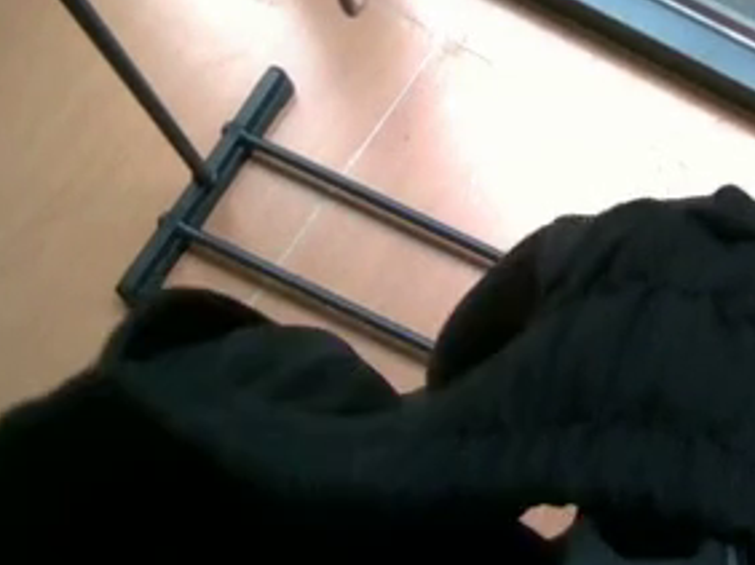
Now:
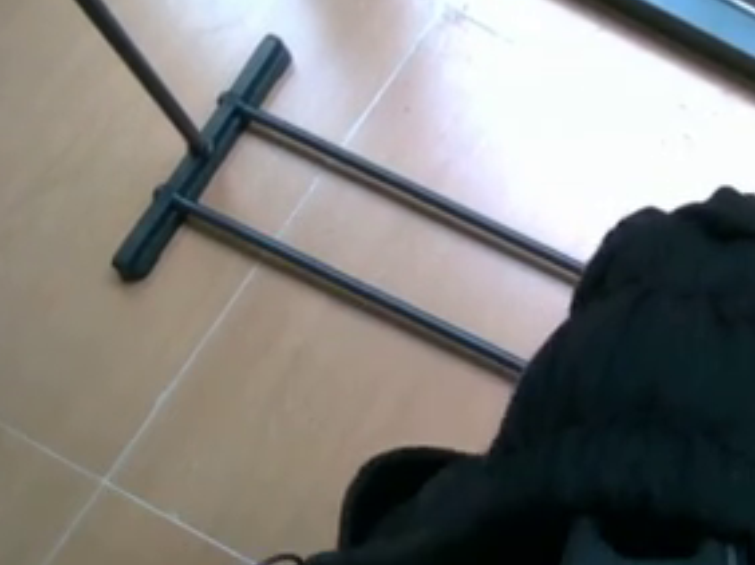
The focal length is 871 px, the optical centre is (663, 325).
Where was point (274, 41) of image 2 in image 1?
[277, 73]
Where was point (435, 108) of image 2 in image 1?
[434, 136]
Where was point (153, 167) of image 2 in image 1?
[158, 195]
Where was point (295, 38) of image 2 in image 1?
[298, 70]
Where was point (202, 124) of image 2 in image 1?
[206, 153]
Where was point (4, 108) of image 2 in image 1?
[11, 138]
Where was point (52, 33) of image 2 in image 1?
[59, 65]
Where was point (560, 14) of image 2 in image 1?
[558, 45]
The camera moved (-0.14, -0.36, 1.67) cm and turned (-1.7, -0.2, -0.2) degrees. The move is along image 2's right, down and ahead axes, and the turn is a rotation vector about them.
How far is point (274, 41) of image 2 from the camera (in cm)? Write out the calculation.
Match in image 1: (277, 73)
Lens distortion: small
Without the rotation = (277, 73) rotated by (1.7, 0.2, 0.2) degrees = (278, 44)
Disparity in x = 278 - 274 = 4 px, too small to triangulate
Depth by eye ≈ 121.0 cm
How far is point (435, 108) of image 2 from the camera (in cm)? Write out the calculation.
Match in image 1: (434, 136)
Lens distortion: small
Without the rotation = (434, 136) rotated by (1.7, 0.2, 0.2) degrees = (436, 108)
Disparity in x = 436 - 435 = 1 px, too small to triangulate
Depth by eye ≈ 125.2 cm
